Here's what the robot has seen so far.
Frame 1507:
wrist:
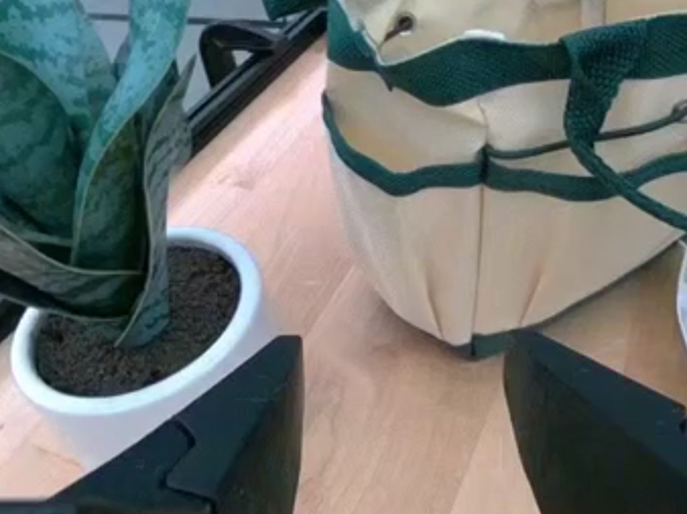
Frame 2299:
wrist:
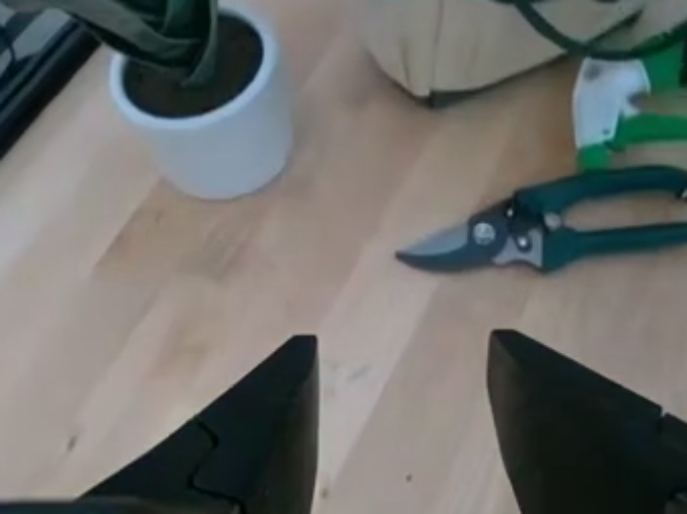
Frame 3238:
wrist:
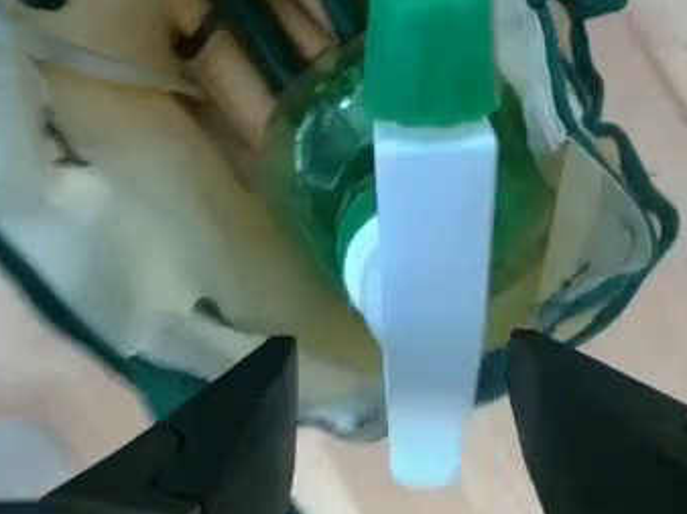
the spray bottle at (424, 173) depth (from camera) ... 8.7 cm
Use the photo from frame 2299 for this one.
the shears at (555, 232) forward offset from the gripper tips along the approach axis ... 23.8 cm
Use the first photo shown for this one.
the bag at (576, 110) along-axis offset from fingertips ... 10.0 cm
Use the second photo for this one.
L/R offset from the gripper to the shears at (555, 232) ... 10.7 cm right
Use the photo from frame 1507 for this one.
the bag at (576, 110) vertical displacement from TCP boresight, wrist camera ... 2.5 cm up
